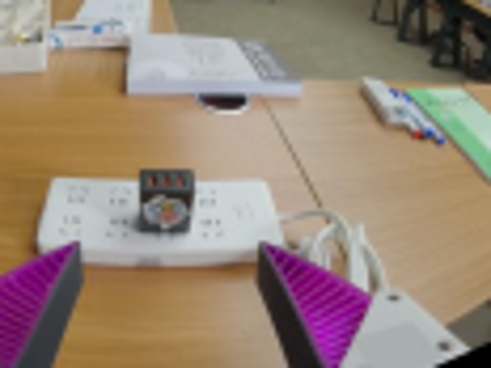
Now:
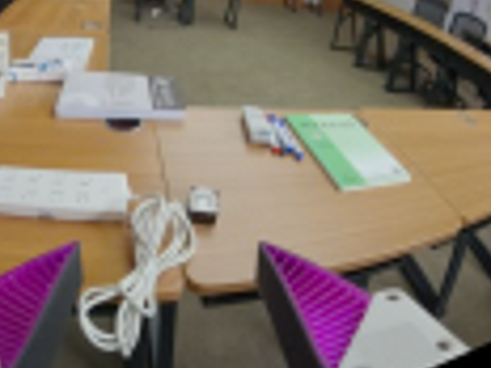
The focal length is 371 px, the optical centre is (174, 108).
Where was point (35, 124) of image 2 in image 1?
[99, 105]
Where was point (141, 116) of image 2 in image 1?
[247, 90]
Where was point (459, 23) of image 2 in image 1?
out of view
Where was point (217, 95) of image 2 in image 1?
hidden
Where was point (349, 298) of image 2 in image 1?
on the gripper
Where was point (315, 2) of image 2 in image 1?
out of view
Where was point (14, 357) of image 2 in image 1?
on the gripper
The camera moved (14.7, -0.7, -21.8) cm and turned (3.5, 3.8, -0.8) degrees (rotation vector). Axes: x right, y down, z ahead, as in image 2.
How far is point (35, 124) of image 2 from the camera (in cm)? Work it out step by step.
Same point in image 1: (99, 105)
Lens distortion: too large to triangulate
Estimated depth ≈ 74.7 cm
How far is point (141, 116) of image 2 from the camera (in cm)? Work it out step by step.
Same point in image 1: (247, 90)
Lens distortion: small
Corrected for the turn = (247, 90) rotated by (-3.5, -3.8, 0.8) degrees = (222, 114)
Shift in x = 222 - 141 = 81 px
Pixels from centre = 222 - 174 = 48 px
Depth = (focal length × move right - pixels from centre × move ahead) / shift = (371 × 14.7 - 48 × (-21.8)) / 81 = (5453.7 - (-1046.4)) / 81 = 6500.1 / 81 = 80.2 cm
